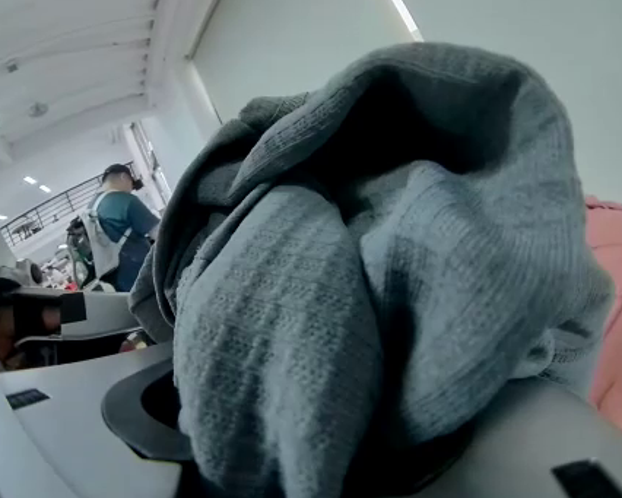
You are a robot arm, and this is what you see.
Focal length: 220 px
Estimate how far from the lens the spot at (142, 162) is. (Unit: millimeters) About 4598 mm
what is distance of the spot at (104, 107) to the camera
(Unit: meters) About 1.506 m
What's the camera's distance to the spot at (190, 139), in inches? About 69.7 in
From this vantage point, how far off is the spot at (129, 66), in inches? About 49.6 in
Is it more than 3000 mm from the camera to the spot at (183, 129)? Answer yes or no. No
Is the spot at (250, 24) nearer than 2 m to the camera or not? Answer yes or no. Yes
